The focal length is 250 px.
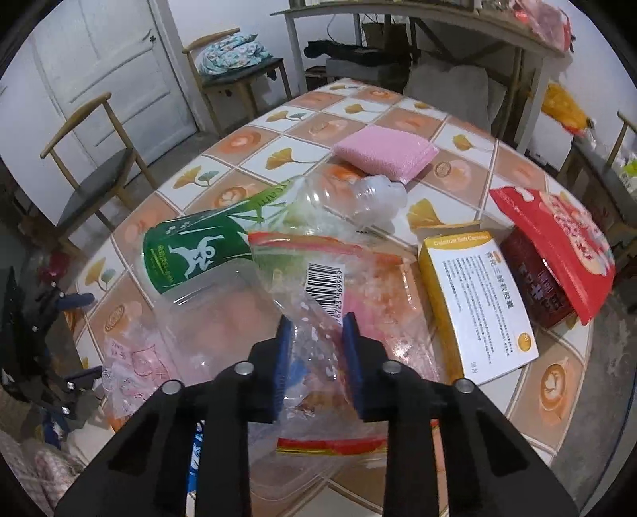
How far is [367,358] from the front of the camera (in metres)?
0.086

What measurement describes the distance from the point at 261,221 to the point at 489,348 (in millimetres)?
179

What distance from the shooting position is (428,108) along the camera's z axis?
0.363 m

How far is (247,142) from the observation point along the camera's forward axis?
339mm

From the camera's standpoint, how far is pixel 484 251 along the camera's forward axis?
16.3cm

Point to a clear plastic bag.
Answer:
(319,286)

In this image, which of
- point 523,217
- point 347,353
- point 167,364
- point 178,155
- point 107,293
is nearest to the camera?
point 347,353

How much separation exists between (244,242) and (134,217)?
0.790ft

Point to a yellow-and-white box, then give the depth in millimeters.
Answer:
(478,302), 143 millimeters

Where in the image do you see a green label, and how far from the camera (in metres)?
(199, 251), 0.166 metres

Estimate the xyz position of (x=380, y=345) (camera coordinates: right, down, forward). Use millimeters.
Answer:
(26, 34, 93)

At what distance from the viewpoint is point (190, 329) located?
0.633 feet

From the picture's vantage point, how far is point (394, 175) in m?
0.236

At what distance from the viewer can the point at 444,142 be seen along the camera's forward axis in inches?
11.71

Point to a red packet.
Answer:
(557, 247)

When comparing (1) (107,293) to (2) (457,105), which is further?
(2) (457,105)

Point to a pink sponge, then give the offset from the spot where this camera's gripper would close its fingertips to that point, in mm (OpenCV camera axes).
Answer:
[384, 153], offset (75, -155, 114)

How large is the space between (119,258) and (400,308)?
328 millimetres

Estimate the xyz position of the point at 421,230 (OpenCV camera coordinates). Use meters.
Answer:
(0.101, -0.030, 0.219)

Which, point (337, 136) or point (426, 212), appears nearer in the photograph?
point (426, 212)

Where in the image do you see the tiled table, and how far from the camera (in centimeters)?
(239, 143), 34.1 centimeters

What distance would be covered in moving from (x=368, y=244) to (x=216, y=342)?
6.21 inches

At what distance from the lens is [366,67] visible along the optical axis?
2.774 ft
